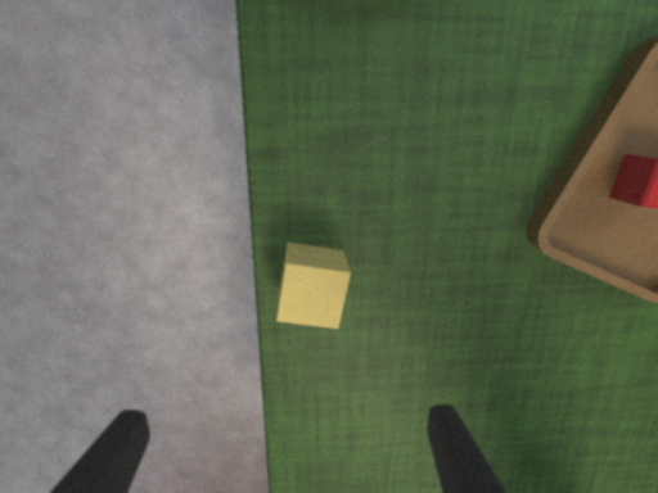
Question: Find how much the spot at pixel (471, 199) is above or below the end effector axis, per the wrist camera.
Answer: I'd say 0.025 metres up.

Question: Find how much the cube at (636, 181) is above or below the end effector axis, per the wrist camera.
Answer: I'd say 0.038 metres up.

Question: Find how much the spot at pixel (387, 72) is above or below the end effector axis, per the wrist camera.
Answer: I'd say 0.092 metres up.

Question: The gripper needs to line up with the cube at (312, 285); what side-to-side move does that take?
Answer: Should be 0.004 metres to the right.

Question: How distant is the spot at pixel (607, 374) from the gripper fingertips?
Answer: roughly 0.273 metres

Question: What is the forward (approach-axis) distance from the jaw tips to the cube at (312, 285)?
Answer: I'd say 0.100 metres.

